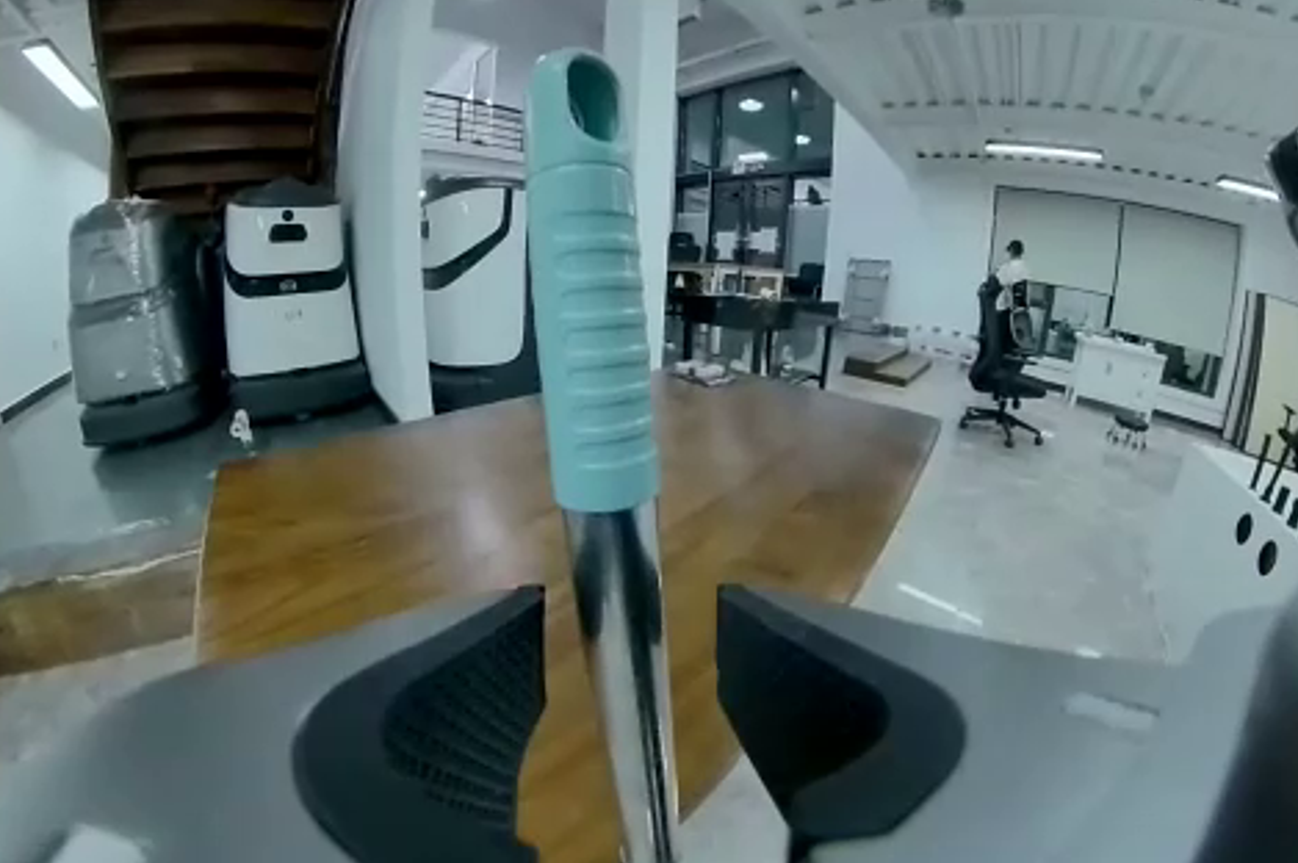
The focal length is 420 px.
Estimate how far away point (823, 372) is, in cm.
262.4
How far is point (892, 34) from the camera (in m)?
2.148
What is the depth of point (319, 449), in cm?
47.3
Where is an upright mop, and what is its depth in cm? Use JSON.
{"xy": [593, 319], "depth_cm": 7.7}
